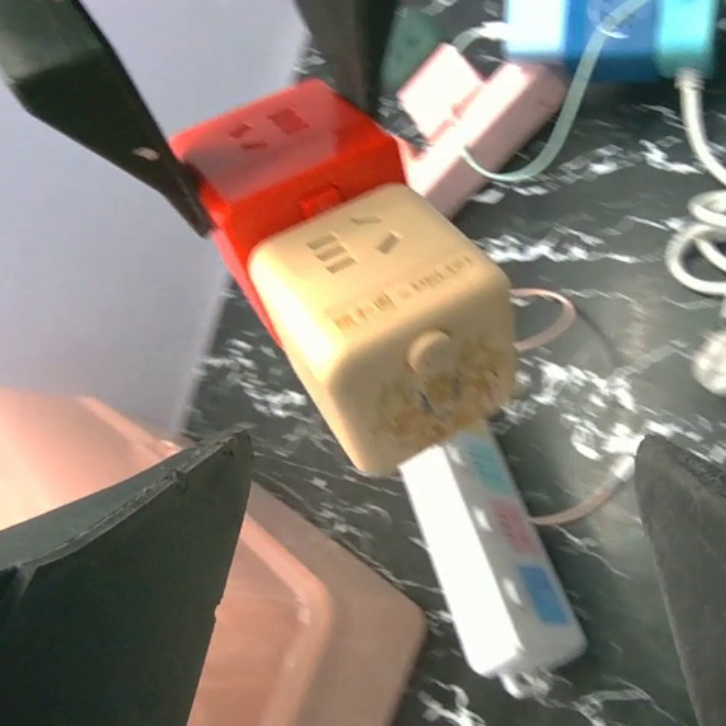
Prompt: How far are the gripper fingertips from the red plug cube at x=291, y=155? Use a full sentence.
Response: From the end effector fingertips to the red plug cube at x=291, y=155 it is 10.2 cm.

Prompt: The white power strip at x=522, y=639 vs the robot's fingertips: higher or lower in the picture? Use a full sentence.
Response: In the picture, the white power strip at x=522, y=639 appears lower than the robot's fingertips.

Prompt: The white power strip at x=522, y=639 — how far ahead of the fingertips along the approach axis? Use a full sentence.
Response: The forward distance from the fingertips along the tool axis to the white power strip at x=522, y=639 is 2.0 cm.

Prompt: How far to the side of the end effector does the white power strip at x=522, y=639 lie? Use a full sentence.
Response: The off-center distance of the white power strip at x=522, y=639 from the gripper centerline is 3.7 cm right.

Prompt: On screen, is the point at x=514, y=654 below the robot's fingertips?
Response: Yes.

